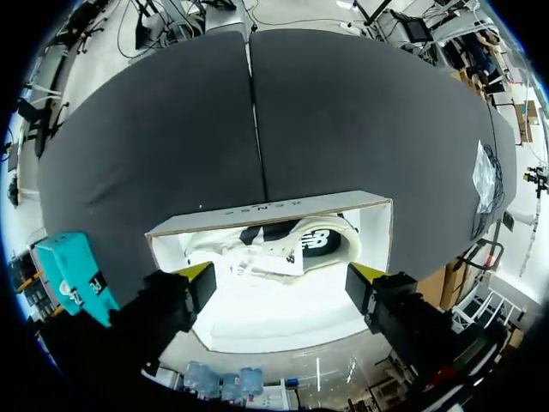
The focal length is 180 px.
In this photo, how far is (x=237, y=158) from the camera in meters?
0.305

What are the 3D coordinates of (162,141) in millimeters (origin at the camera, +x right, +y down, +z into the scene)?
(-225, -118, 285)

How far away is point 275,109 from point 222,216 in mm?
205

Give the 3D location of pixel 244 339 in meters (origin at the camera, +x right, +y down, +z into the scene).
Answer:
(-0.077, 0.308, 0.314)

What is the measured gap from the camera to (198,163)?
0.300m

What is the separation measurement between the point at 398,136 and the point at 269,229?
0.339 meters

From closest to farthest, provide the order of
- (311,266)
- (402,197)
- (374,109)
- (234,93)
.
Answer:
(311,266) → (234,93) → (374,109) → (402,197)

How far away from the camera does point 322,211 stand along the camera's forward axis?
9.02 inches

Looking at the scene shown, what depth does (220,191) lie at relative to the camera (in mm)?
314

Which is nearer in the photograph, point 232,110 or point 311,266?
point 311,266

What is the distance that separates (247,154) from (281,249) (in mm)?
171

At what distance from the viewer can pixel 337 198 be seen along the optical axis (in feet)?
0.930

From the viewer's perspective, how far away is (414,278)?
400mm

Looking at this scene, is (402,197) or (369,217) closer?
(369,217)

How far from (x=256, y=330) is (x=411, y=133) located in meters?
0.586

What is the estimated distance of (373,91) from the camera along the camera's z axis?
0.296 m

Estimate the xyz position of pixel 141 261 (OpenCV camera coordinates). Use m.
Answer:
(-0.329, 0.143, 0.327)

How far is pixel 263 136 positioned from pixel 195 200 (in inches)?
6.76

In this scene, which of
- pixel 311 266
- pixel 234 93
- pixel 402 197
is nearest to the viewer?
pixel 311 266

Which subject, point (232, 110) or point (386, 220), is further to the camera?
point (232, 110)

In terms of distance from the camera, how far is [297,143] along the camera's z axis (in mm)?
307

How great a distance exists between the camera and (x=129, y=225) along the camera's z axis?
308 millimetres

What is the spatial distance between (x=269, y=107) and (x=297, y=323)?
1.502ft
